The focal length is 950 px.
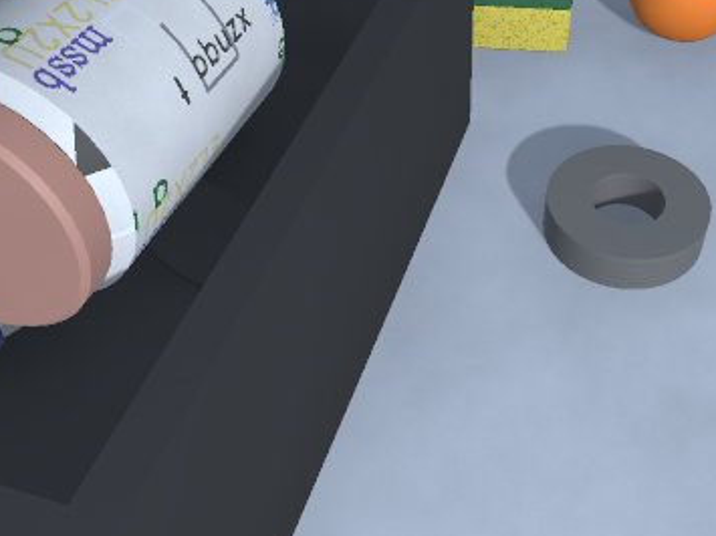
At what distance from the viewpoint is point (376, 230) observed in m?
0.348

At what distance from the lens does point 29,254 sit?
10.53 inches

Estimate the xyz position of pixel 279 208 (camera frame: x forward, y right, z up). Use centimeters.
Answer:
(26.7, -2.2, 1.7)

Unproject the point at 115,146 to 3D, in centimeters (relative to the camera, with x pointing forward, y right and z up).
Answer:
(26.5, -6.6, 3.3)

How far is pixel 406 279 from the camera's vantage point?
15.96 inches

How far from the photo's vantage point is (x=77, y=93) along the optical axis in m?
0.260

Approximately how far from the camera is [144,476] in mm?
214

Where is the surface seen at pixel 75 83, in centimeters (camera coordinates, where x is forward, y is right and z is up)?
(26.2, -7.6, 5.0)

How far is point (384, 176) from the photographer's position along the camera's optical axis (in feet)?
1.121

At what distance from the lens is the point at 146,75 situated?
0.915 ft

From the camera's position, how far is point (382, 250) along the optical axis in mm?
362

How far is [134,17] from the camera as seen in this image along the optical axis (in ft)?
0.935
